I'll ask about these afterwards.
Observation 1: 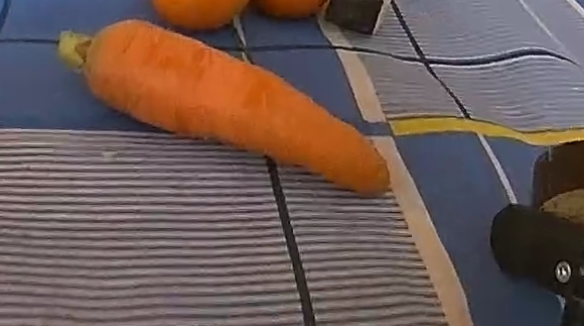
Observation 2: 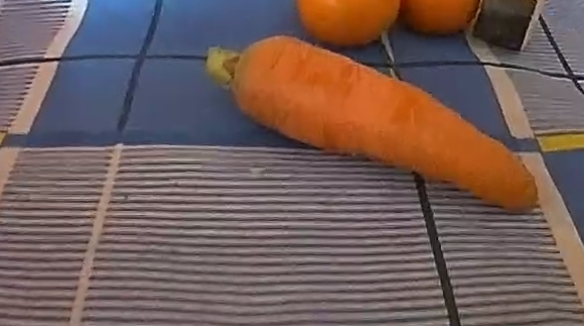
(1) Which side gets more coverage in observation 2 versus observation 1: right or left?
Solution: Left
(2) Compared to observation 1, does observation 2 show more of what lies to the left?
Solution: Yes
